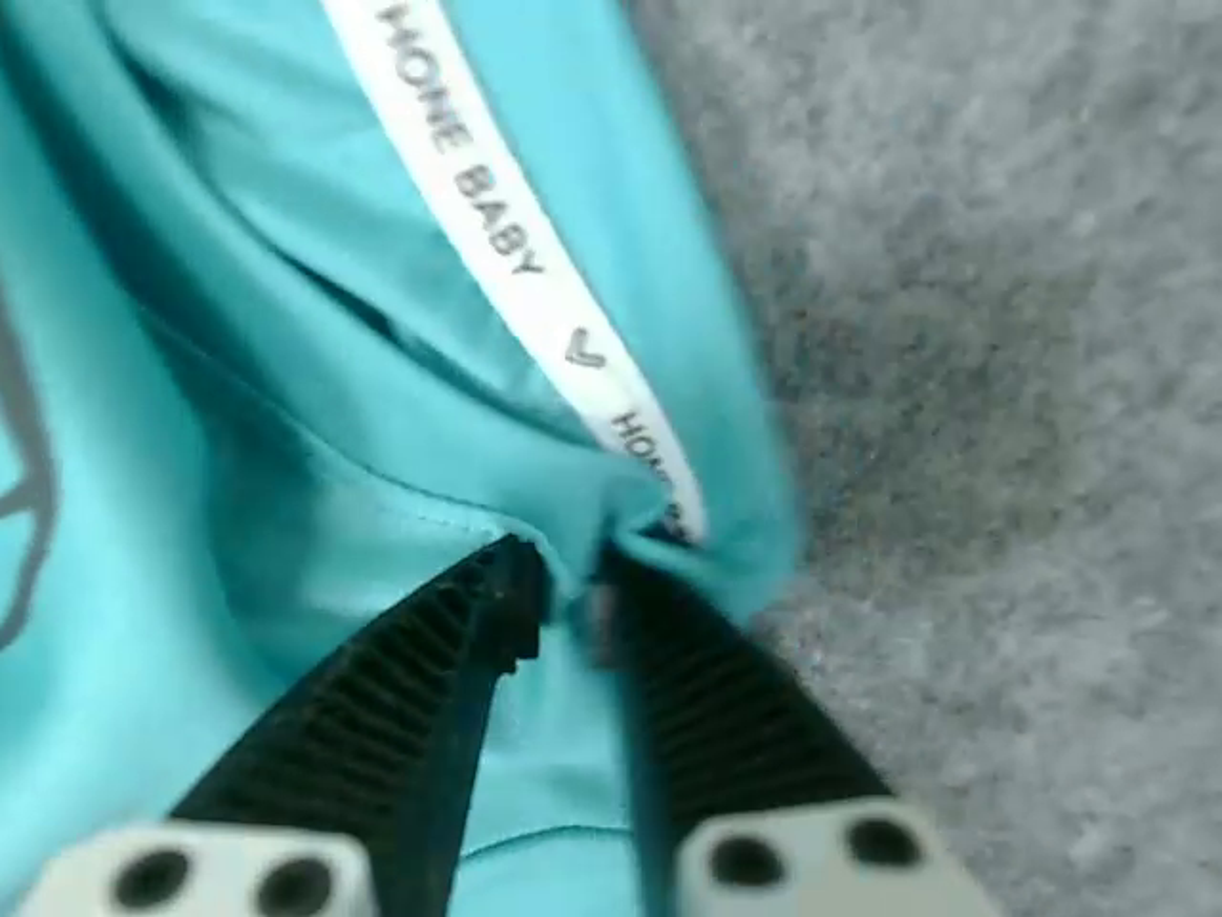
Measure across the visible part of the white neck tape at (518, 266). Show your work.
Real span ≈ 1.1 cm
Edge pixels: (481, 288), (562, 244)
Apparent span = √((562 − 481)² + (288 − 244)²) = 92 px
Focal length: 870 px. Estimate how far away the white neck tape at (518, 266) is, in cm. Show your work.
Depth = focal length × real span / apparent span = 870 × 1.1 / 92 = 10.4 cm
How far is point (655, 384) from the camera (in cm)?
10.5
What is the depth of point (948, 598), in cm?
12.5
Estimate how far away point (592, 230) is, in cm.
9.6
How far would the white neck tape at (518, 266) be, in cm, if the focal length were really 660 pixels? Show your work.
Depth = focal length × real span / apparent span = 660 × 1.1 / 92 = 7.9 cm
